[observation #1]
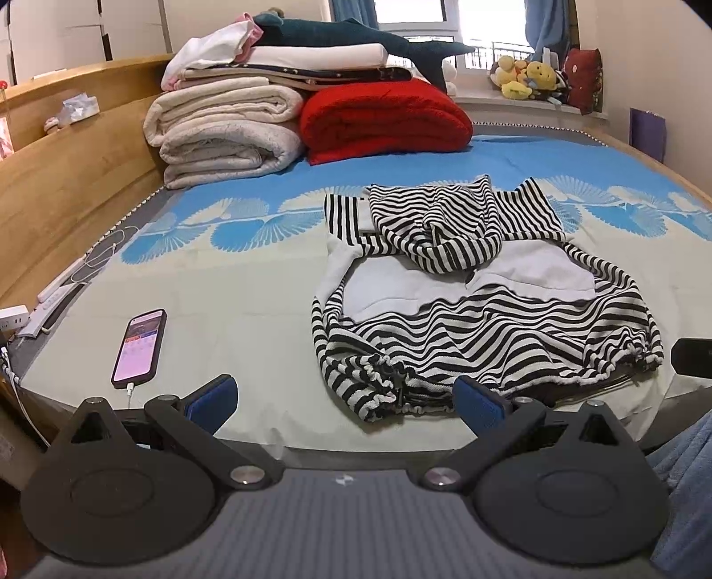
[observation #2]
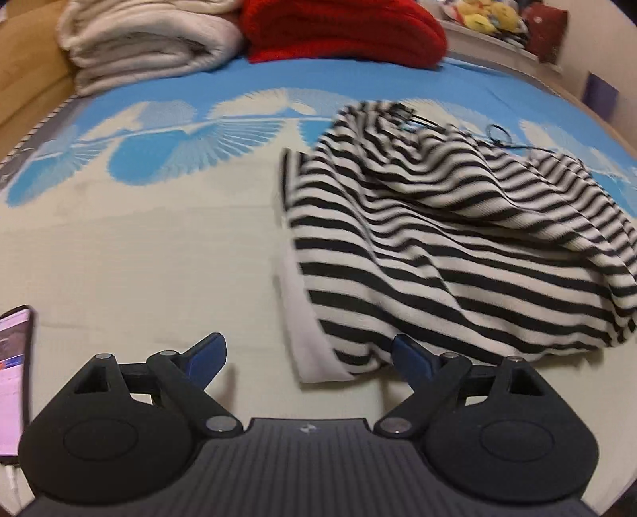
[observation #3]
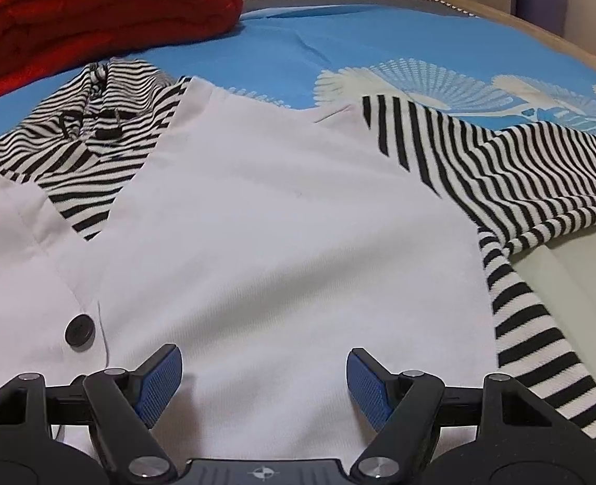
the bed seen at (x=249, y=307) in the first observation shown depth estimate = 50cm
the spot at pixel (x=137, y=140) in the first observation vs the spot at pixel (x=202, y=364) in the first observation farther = The spot at pixel (x=137, y=140) in the first observation
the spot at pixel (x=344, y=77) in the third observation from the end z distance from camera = 98cm
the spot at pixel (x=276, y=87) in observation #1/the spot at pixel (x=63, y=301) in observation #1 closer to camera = The spot at pixel (x=63, y=301) in observation #1
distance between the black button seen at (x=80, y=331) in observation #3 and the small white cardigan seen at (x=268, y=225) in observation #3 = 13cm
